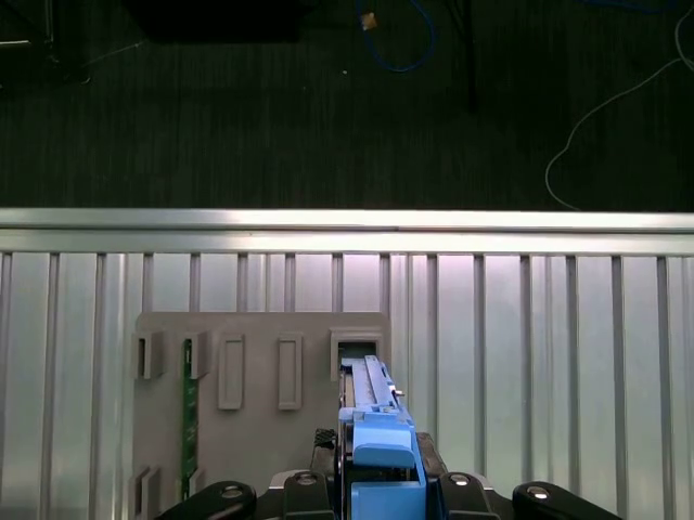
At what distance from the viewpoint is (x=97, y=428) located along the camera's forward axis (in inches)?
13.89

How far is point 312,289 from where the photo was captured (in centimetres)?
35.9

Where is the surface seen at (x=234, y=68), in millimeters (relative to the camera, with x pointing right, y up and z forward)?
(-318, 557, 1205)

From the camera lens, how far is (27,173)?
1180 mm

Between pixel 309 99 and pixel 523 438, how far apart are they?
1.078 meters

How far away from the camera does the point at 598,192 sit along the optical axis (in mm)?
1218

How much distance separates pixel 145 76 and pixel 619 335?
4.271ft

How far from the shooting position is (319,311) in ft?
1.174

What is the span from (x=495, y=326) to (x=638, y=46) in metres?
1.334

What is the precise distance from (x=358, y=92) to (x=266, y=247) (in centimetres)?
97.8

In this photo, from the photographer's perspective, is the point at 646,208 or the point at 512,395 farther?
the point at 646,208

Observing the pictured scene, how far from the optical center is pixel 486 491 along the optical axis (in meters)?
0.105

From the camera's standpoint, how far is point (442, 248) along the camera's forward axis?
1.194 ft

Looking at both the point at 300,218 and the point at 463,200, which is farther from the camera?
the point at 463,200

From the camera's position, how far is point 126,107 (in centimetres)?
119.5

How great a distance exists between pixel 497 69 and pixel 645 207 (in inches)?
22.96

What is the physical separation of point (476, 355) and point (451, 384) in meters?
0.032

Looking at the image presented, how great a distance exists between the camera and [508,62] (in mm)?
1223

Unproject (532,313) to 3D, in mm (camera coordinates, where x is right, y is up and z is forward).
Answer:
(158, -41, 363)

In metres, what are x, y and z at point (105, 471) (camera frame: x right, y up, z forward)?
(-0.199, -0.170, 0.349)

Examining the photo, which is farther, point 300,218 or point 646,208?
point 646,208
